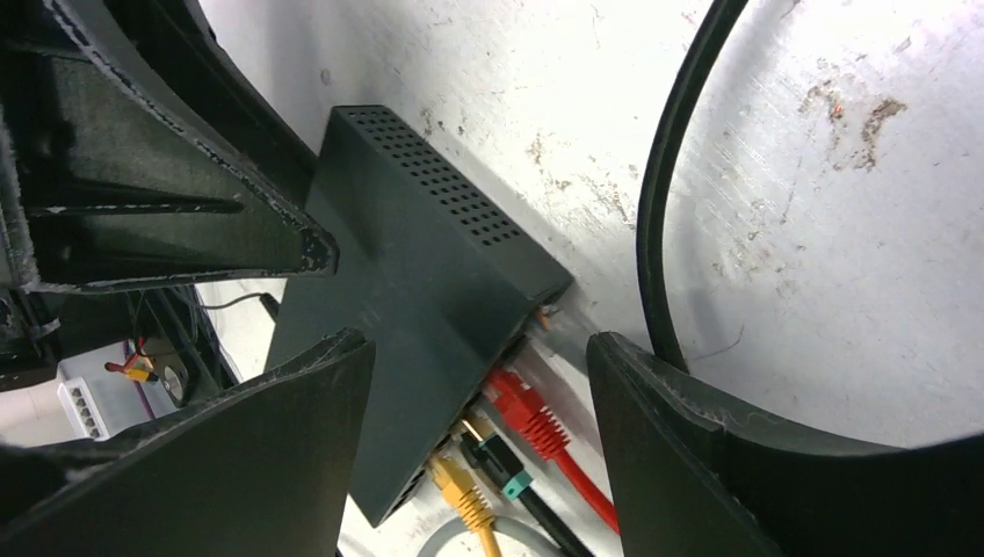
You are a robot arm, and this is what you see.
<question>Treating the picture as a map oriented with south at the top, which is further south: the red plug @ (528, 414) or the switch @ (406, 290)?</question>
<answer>the switch</answer>
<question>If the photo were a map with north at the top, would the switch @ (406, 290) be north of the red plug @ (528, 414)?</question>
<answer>yes</answer>
